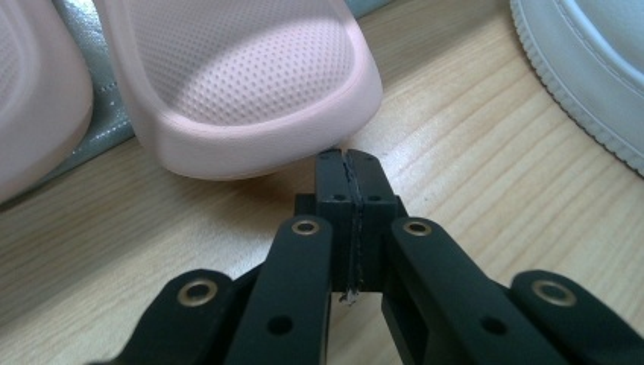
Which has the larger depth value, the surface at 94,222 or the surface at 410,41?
Probably the surface at 410,41.

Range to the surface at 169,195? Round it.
Maybe 12cm.

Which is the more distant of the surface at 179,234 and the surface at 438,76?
Looks like the surface at 438,76.

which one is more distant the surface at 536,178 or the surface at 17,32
The surface at 536,178 is further away.

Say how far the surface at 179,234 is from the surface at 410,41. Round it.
Estimated: 14cm.

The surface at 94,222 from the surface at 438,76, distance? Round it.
Close to 16cm.

